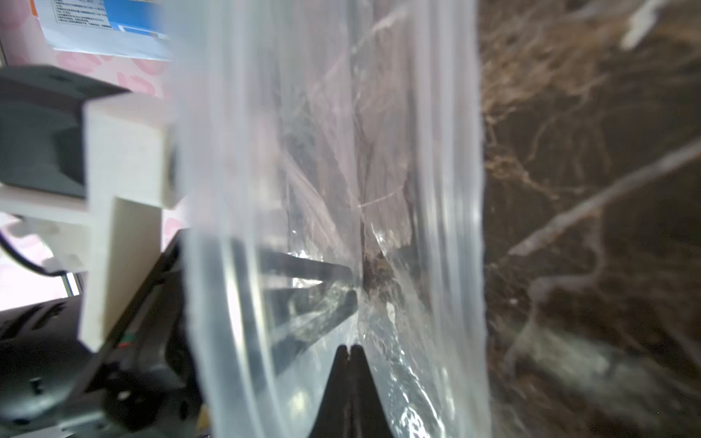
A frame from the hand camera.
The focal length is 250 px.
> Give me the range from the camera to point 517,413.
~73 mm
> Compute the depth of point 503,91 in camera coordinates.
~67 mm
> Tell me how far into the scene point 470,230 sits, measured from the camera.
~79 mm
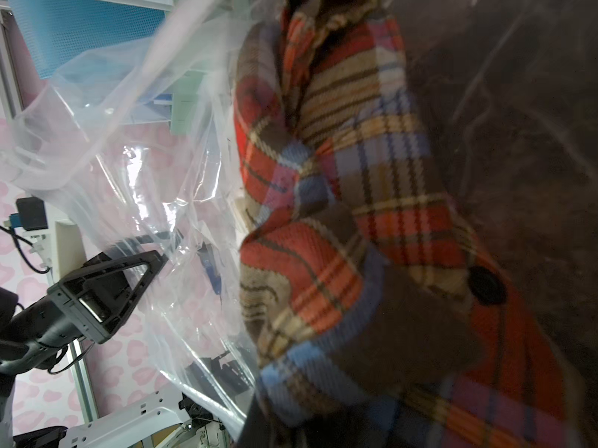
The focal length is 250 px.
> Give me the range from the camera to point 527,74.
~107 mm
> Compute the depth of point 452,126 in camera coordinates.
~133 mm
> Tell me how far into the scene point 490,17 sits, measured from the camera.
~114 mm
